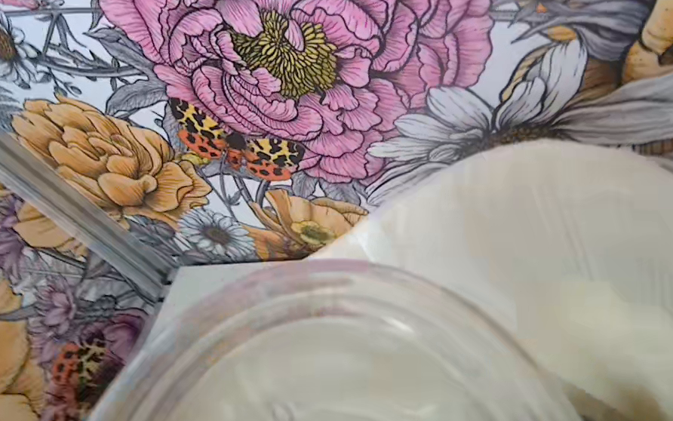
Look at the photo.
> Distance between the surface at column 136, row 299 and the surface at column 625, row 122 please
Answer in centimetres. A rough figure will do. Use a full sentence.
A straight line from the surface at column 136, row 299 to the surface at column 625, row 122 would be 74 centimetres long.
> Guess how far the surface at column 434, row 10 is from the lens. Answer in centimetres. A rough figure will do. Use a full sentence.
Seen from the camera, the surface at column 434, row 10 lies at a depth of 37 centimetres.
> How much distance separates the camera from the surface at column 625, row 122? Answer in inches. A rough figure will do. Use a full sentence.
Looking through the camera, the surface at column 625, row 122 is about 16 inches away.
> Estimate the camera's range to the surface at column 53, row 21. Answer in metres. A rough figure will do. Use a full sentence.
Along the camera's viewing axis, the surface at column 53, row 21 is 0.48 metres out.
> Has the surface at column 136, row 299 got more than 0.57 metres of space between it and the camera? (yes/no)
yes
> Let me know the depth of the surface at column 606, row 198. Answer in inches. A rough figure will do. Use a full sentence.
The estimated depth of the surface at column 606, row 198 from the camera is 9 inches.
